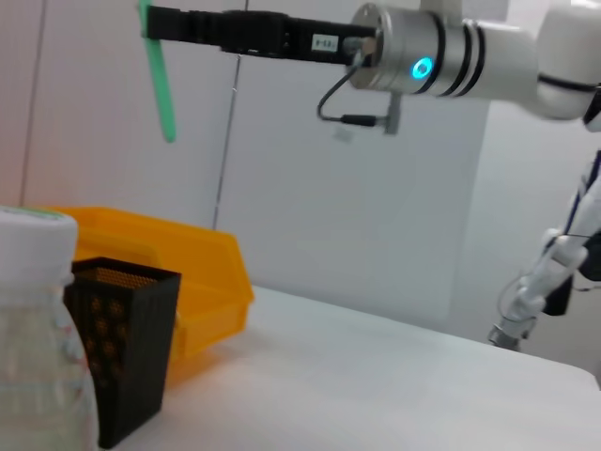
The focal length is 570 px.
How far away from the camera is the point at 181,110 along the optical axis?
816 millimetres

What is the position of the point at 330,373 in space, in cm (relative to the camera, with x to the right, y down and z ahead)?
(3.7, 15.0, 59.0)

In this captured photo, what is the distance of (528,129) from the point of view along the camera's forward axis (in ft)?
8.005

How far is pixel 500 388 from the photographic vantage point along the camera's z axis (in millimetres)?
633

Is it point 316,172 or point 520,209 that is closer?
point 316,172

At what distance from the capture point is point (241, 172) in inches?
37.40

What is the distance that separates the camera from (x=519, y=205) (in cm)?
246.8

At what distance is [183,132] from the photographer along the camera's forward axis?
833 mm

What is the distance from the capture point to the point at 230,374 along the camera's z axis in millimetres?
542

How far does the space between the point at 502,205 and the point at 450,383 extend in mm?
2025

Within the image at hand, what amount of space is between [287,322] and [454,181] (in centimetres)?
32.8

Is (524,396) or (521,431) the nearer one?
(521,431)

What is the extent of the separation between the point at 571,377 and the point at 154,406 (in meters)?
0.532

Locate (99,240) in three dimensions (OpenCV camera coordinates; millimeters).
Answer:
(-167, 10, 492)

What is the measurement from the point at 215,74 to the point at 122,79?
21.5 centimetres

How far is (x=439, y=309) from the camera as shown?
2.835 feet

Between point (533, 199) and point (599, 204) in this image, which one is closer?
point (599, 204)
